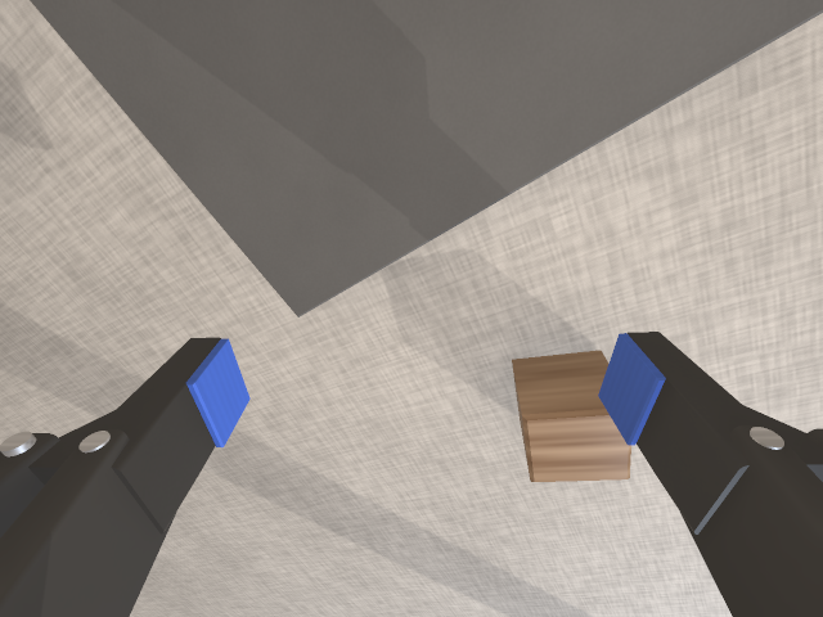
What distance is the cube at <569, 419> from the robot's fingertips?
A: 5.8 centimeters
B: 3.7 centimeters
A: 5.8 centimeters
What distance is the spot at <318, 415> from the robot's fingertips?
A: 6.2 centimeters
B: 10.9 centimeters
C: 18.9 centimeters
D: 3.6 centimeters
B: 10.9 centimeters
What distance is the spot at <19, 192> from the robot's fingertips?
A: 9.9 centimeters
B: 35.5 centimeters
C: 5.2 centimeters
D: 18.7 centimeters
D: 18.7 centimeters
